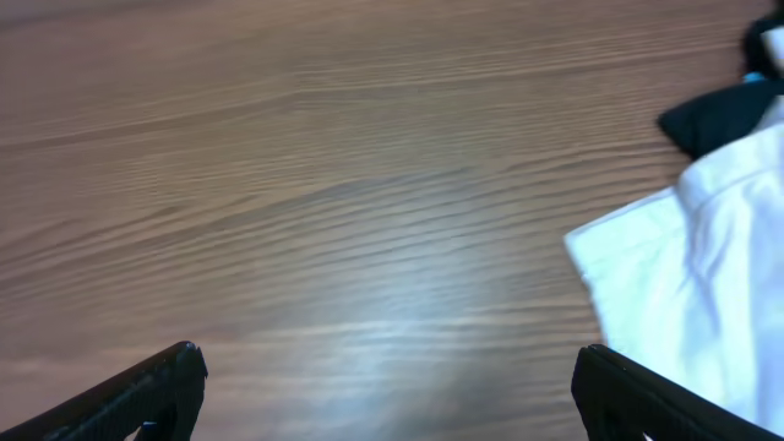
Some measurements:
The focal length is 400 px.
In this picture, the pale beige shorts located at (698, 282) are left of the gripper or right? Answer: Right
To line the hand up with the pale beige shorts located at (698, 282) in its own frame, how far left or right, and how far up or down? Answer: 8.9 inches right, then 3.6 inches down
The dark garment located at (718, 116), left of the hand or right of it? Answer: Right
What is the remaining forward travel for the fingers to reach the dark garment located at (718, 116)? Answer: Roughly 9.8 inches
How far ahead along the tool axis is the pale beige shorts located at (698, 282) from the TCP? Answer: Roughly 6.8 inches
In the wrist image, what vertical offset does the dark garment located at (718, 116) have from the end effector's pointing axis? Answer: 0.6 inches up
